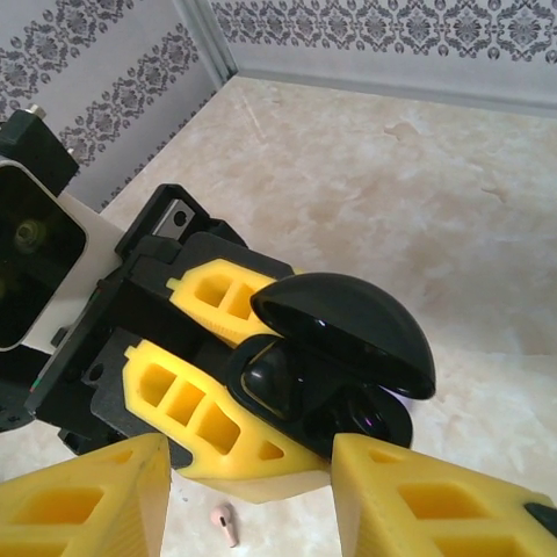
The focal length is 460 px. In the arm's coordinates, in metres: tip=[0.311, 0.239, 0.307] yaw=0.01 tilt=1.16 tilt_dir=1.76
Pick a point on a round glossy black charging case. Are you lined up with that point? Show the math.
Round glossy black charging case: pixel (335, 331)
Going straight down, the gripper lands at: (293, 488)
Error right in the picture ≈ 0.021 m
Error up in the picture ≈ 0.024 m
Picture right, in the arm's axes = (cos(yaw), sin(yaw)) = (cos(0.01), sin(0.01)) = (1.000, 0.010)
Picture up, in the arm's axes = (-sin(yaw), cos(yaw)) = (-0.010, 1.000)
Move = error right × picture right + error up × picture up = 0.021 × (1.000, 0.010) + 0.024 × (-0.010, 1.000) = (0.021, 0.024) m
New position = tip + move = (0.311, 0.239) + (0.021, 0.024) = (0.332, 0.263) m
Distance to move = √(0.021² + 0.024²) = 0.032 m
Lined up (within 0.02 m)? 0.032 ≥ 0.02, so no
